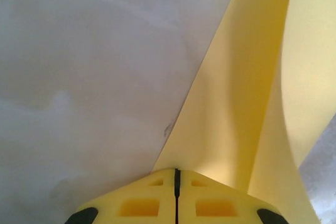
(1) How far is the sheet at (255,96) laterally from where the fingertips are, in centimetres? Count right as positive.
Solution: 3.0
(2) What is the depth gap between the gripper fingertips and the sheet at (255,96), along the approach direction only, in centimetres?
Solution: 1.6
